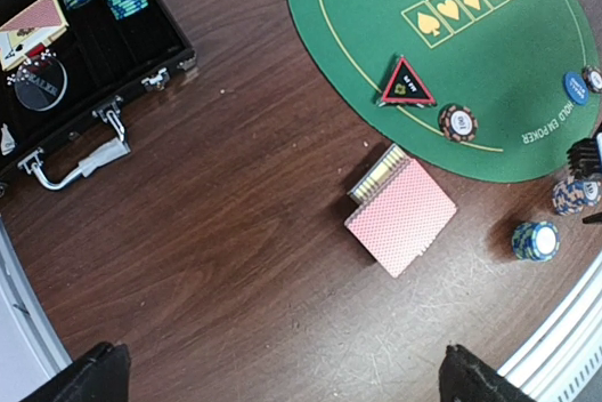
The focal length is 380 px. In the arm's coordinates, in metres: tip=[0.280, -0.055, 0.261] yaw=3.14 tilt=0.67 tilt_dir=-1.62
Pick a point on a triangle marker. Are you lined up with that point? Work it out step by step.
Triangle marker: pixel (405, 89)
Where the gripper would land if lowered straight down: (269, 297)
Offset right in the picture ≈ 0.139 m
Offset up in the picture ≈ 0.203 m
Picture right, in the arm's axes = (cos(yaw), sin(yaw)) = (cos(3.14), sin(3.14)) = (-1.000, 0.002)
Picture up, in the arm's axes = (-sin(yaw), cos(yaw)) = (-0.002, -1.000)
Move = offset right · picture right + offset up · picture up = 0.139 · (-1.000, 0.002) + 0.203 · (-0.002, -1.000) = (-0.139, -0.203) m
Target = tip + move = (0.280, -0.055) + (-0.139, -0.203) = (0.141, -0.258) m
Distance to move = √((-0.139)² + (-0.203)²) = 0.246 m
Lined up (within 0.02 m)? 0.246 ≥ 0.02, so no
